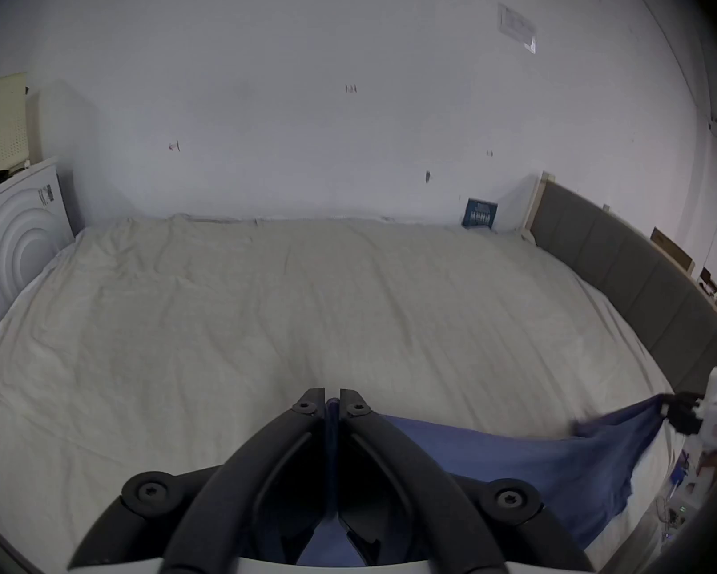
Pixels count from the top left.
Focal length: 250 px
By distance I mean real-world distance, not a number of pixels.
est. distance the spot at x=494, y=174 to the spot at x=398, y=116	50.6 centimeters
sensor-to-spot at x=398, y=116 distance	77.5 centimeters
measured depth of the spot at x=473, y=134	84.4 centimeters
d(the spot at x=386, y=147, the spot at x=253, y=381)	86.4 centimeters
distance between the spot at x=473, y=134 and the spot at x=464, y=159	11.8 centimeters
